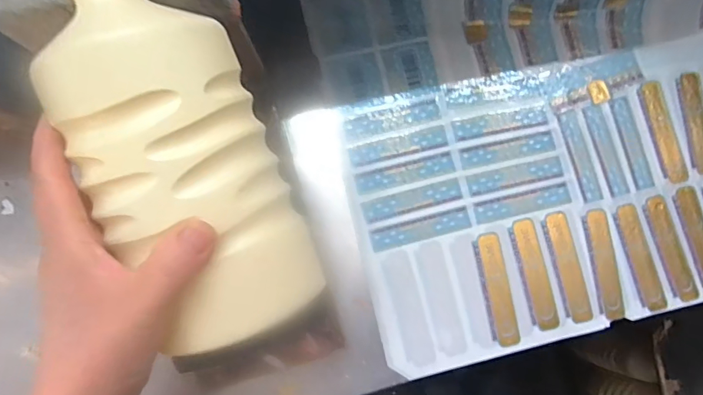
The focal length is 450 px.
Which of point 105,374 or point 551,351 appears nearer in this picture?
point 105,374

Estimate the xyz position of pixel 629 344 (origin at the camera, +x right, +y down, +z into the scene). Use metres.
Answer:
(0.516, 0.273, 0.780)

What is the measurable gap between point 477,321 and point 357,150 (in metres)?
0.175

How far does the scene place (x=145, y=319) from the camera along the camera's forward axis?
23.2 centimetres

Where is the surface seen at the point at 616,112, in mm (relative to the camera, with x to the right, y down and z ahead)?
(239, -76, 395)

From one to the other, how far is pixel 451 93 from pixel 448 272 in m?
0.156

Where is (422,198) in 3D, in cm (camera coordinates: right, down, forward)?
(6.2, 0.2, 38.5)

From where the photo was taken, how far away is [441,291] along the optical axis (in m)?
0.369

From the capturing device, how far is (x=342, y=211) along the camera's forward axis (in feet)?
1.250

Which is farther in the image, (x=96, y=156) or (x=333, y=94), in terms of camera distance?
(x=333, y=94)

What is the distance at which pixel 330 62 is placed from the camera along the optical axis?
0.405 m

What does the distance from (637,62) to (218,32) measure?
359mm

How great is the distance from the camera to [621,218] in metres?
0.376

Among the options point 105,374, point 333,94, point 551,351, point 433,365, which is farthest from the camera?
point 551,351

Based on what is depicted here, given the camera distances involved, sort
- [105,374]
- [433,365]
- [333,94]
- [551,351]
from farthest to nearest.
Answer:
1. [551,351]
2. [333,94]
3. [433,365]
4. [105,374]

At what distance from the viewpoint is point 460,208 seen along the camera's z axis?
14.94 inches

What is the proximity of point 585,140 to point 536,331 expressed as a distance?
173mm

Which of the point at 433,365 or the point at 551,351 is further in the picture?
the point at 551,351

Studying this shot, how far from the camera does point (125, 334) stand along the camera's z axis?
0.749 feet

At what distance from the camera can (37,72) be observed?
0.253 metres

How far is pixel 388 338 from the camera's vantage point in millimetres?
365

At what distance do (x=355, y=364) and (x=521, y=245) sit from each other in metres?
0.171

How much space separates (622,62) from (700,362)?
1.580 ft
